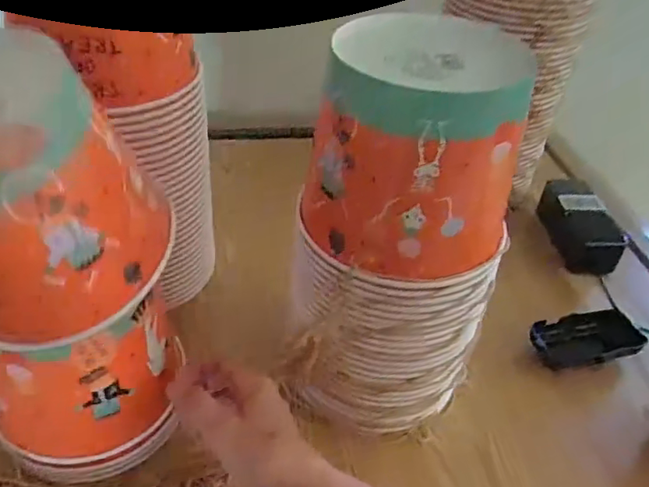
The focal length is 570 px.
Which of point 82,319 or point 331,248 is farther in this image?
point 331,248

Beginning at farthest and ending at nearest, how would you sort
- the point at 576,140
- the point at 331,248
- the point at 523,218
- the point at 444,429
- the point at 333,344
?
the point at 576,140, the point at 523,218, the point at 444,429, the point at 333,344, the point at 331,248

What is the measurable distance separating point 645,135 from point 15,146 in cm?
161.8

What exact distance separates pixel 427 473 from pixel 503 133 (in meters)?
0.283

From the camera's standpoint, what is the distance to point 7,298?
317mm

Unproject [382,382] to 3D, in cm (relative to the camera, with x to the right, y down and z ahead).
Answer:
(4.6, 11.2, 46.2)

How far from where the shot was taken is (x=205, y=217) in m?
0.601

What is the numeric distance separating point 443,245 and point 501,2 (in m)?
0.387

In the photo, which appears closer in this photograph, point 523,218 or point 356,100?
point 356,100

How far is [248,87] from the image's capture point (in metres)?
0.936

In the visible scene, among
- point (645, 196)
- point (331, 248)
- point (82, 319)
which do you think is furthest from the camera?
point (645, 196)

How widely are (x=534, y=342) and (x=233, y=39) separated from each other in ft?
2.132

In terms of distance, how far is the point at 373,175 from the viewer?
1.195 feet

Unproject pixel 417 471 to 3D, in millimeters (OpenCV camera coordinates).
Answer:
(76, 189, 475)

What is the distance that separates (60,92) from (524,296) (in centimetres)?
51.5

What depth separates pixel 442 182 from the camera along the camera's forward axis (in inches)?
13.90

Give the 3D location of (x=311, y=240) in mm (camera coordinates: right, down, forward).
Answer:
(-10, -2, 423)

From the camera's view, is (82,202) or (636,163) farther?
(636,163)

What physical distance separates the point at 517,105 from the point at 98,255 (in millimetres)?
266

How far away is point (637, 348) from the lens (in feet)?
1.954

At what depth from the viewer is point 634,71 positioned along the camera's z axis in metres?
1.545

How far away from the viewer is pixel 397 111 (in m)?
0.343

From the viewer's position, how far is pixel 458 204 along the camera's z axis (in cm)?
36.8
